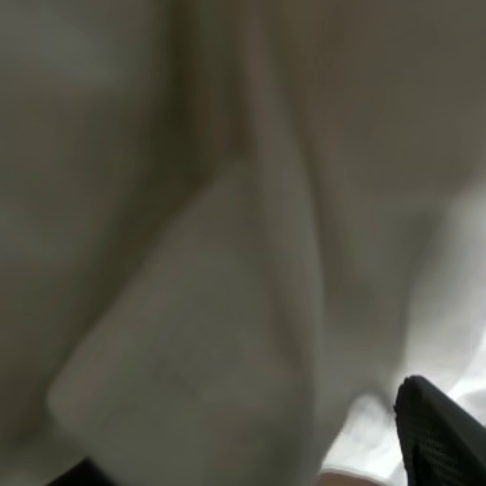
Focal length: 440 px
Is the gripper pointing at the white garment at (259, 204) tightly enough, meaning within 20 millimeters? No.
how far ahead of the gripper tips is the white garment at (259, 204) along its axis 3.3 centimeters.
